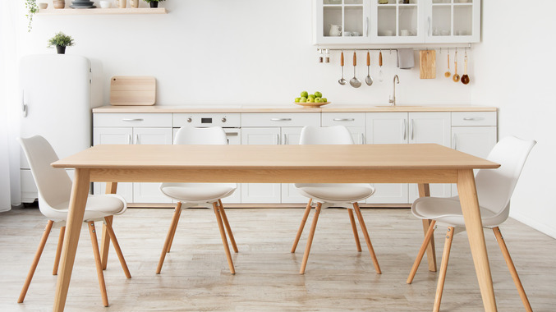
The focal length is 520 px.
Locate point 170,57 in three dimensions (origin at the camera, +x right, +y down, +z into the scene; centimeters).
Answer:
(-107, -98, 512)

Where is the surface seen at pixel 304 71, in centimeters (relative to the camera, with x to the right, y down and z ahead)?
(26, -84, 515)

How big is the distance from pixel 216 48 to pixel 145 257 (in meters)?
2.53

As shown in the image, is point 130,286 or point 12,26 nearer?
point 130,286

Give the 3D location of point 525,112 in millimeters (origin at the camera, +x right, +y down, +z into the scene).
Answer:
(1932, -344, 4072)

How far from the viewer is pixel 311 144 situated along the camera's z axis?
3.40 m

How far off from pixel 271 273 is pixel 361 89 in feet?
8.89

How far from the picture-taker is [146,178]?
2.35 metres

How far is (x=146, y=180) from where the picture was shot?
236 centimetres

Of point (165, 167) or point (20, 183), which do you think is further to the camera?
point (20, 183)

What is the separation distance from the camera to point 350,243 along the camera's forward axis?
353cm

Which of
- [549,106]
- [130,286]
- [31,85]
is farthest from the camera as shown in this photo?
[31,85]

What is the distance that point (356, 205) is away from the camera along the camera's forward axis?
10.0 feet

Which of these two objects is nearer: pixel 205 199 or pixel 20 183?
pixel 205 199

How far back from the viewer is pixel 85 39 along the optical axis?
5074mm

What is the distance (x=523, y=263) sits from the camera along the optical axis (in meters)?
3.10

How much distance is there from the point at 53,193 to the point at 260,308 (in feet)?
4.22

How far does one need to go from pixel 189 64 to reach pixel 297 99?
47.1 inches

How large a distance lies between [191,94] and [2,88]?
5.48 ft

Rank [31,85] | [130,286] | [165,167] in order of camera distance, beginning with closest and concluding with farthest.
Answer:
[165,167] < [130,286] < [31,85]

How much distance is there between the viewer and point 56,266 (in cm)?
290

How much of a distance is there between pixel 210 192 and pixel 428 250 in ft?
4.28

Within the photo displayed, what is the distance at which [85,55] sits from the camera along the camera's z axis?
16.7 feet
